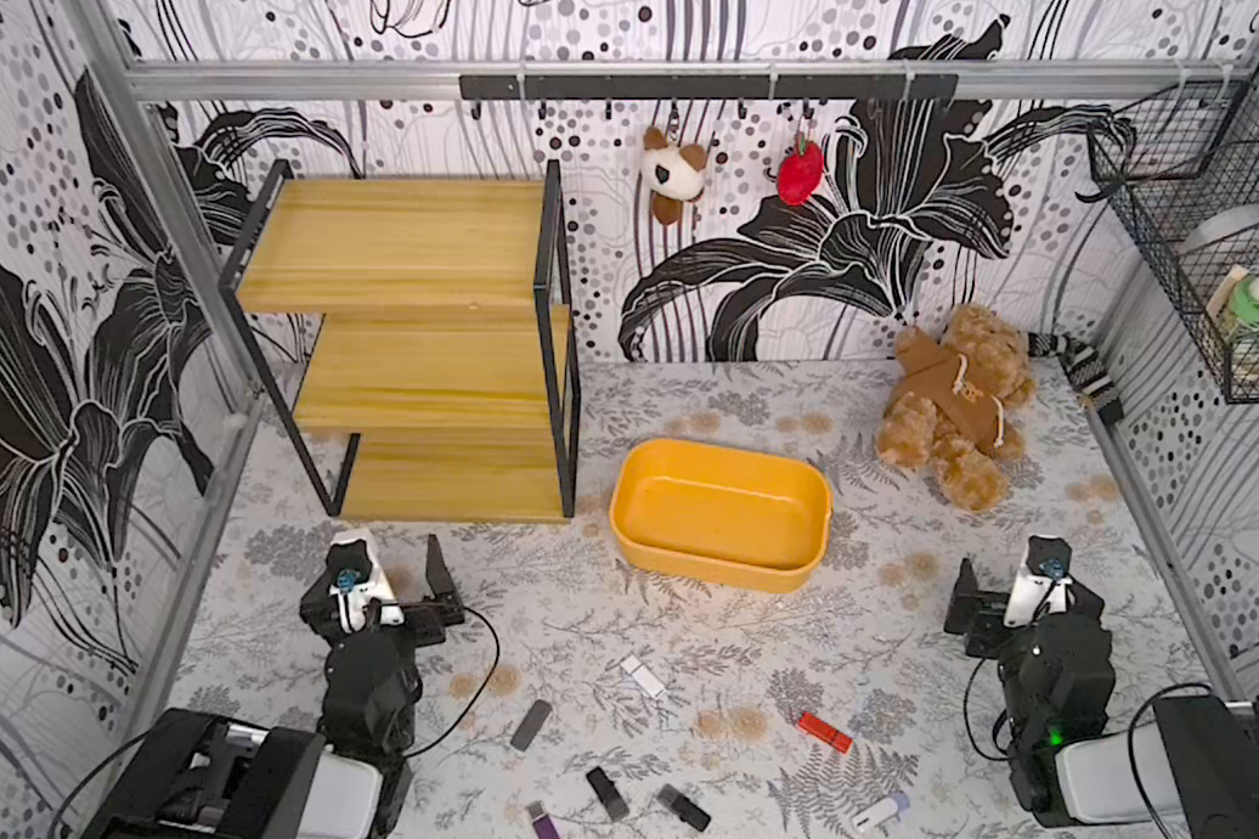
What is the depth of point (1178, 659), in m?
0.96
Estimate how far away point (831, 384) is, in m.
1.22
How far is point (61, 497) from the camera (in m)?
0.87
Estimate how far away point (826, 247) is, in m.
1.14
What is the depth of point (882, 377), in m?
1.23
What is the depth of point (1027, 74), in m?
0.95
